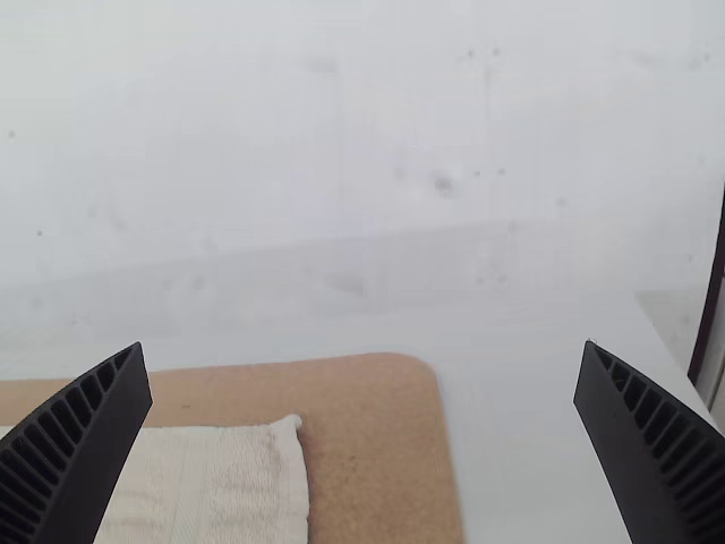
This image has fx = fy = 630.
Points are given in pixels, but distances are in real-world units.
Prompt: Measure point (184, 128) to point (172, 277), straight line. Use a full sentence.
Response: The real-world distance between point (184, 128) and point (172, 277) is approximately 8.1 inches.

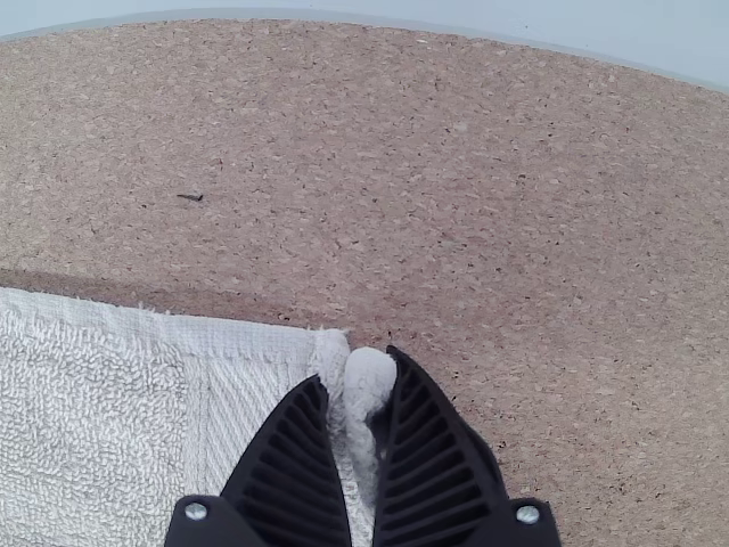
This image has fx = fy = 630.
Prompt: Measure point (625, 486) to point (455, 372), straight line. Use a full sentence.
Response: The real-world distance between point (625, 486) and point (455, 372) is approximately 1.9 inches.

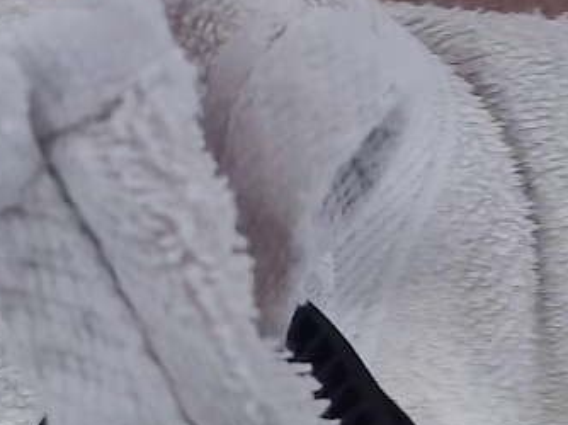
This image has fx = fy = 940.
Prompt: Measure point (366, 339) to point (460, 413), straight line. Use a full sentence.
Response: The real-world distance between point (366, 339) and point (460, 413) is approximately 1.1 inches.

